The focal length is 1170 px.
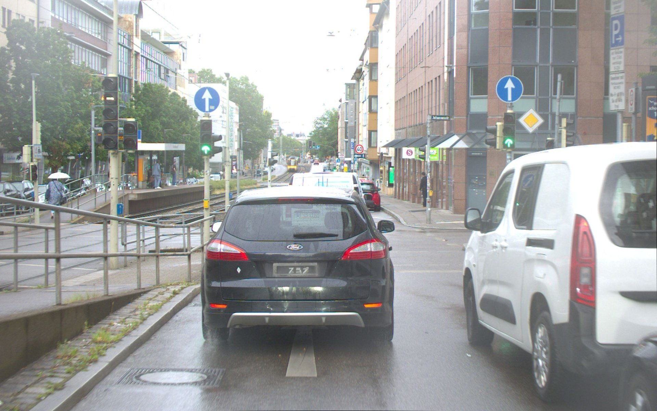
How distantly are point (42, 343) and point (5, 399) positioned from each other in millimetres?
1624

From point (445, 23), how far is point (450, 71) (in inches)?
162

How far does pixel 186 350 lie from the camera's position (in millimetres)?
10252

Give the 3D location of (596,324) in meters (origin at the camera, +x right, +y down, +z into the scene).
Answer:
(1.71, 0.78, 7.43)

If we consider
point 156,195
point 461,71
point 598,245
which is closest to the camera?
point 598,245

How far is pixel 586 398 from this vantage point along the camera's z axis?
25.8 ft

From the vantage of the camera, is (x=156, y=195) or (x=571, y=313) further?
(x=156, y=195)

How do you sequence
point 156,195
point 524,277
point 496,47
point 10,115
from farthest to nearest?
point 10,115, point 156,195, point 496,47, point 524,277

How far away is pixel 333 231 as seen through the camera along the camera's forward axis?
1012 centimetres

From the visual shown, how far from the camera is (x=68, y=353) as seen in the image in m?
9.42

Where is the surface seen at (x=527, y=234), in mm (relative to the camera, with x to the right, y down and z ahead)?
(1554, 256, 9055)

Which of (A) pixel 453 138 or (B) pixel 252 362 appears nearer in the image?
(B) pixel 252 362

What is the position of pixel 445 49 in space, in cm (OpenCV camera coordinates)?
(560, -710, 5526)

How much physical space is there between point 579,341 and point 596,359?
18 centimetres

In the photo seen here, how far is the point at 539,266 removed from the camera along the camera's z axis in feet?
27.8

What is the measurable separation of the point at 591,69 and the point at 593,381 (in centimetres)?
3869

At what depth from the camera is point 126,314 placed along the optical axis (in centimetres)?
1240

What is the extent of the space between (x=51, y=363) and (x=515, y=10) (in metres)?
38.3

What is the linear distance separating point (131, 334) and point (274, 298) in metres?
1.72

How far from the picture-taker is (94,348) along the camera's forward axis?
32.7 ft

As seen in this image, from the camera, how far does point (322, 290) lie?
9980mm

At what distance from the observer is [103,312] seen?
11613 millimetres
